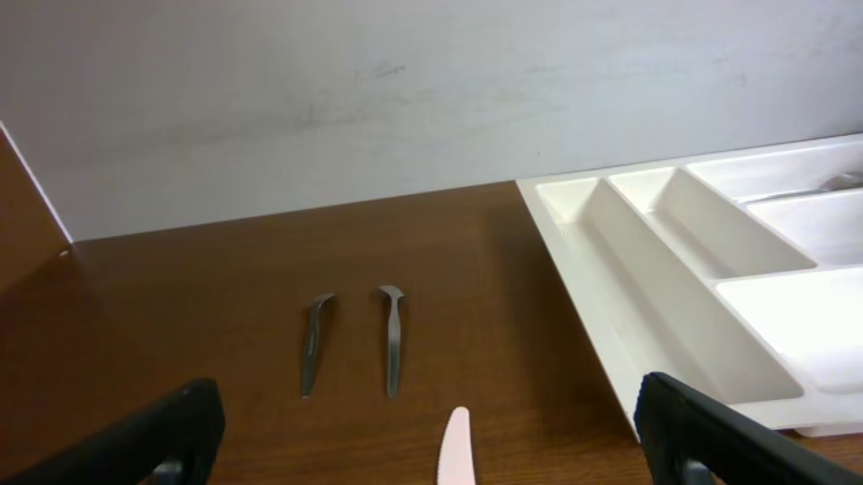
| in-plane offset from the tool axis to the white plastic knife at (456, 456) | 1 in right / 6 in down. |
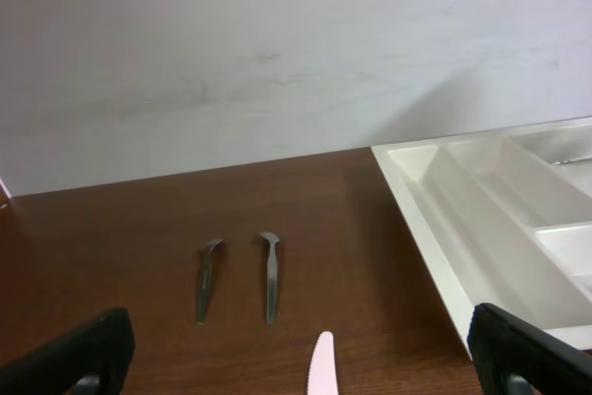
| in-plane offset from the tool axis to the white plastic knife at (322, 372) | 1 in right / 6 in down. |
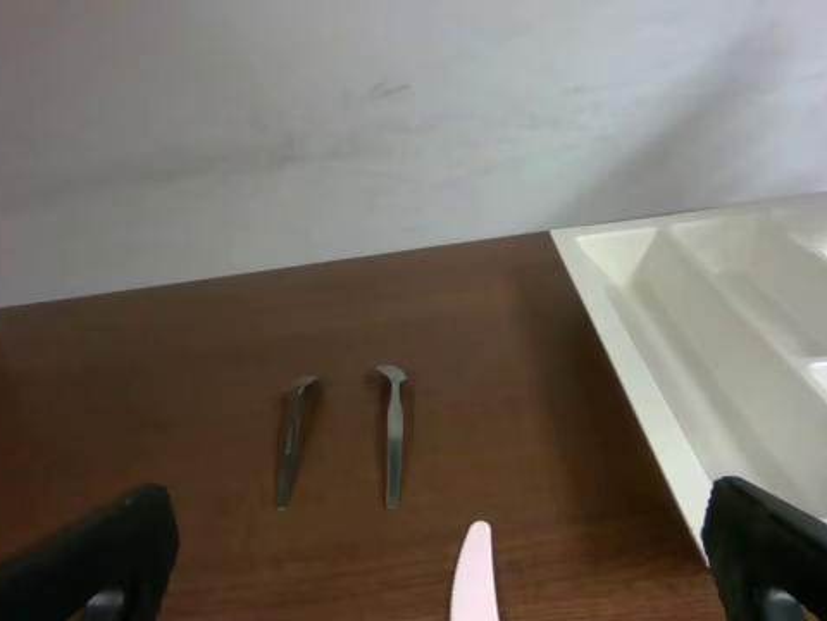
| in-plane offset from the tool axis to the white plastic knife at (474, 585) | 1 in right / 6 in down. |
